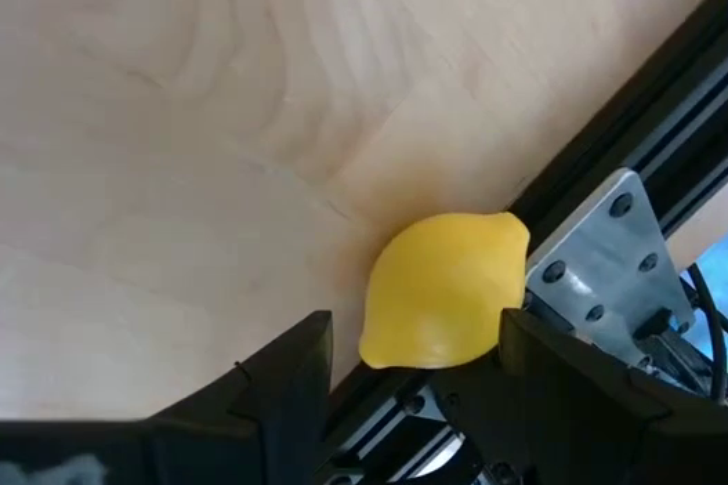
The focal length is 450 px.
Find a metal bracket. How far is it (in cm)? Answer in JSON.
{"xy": [601, 275], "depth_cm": 17.2}
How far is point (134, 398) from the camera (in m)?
0.138
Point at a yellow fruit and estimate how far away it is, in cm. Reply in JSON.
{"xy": [445, 283], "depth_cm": 12.6}
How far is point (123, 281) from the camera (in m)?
0.113
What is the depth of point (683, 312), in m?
0.248
